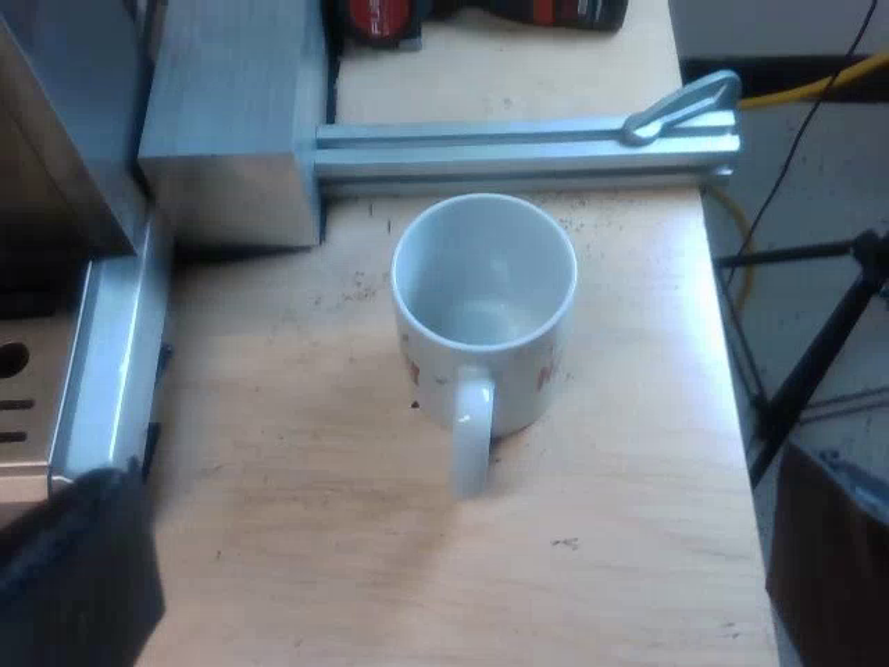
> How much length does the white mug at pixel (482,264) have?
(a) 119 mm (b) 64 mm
a
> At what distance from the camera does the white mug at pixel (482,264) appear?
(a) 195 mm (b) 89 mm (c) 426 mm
c
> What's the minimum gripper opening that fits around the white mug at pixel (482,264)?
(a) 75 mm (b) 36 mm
a
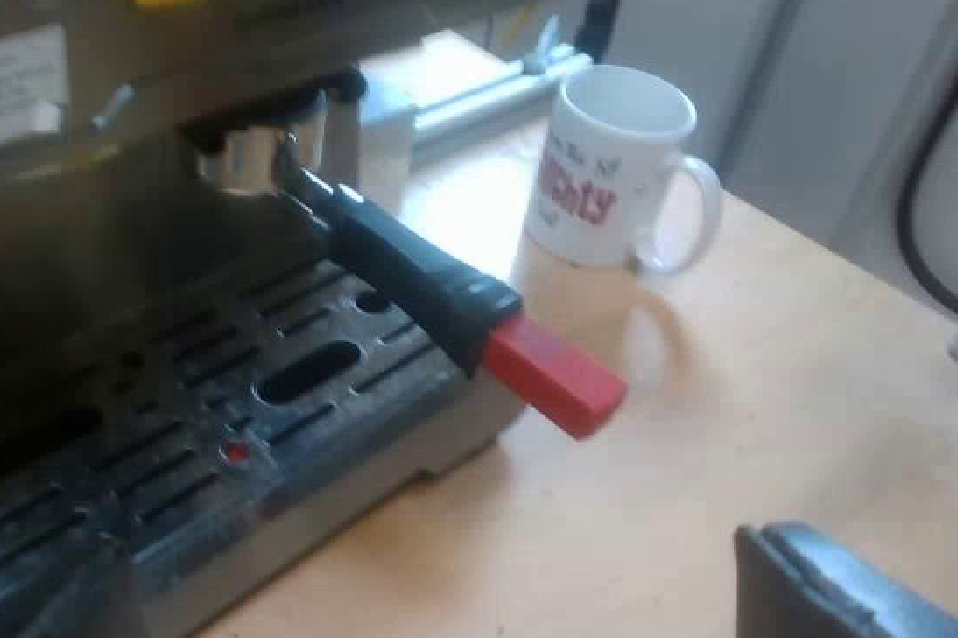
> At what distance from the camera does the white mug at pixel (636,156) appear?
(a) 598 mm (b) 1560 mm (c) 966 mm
a
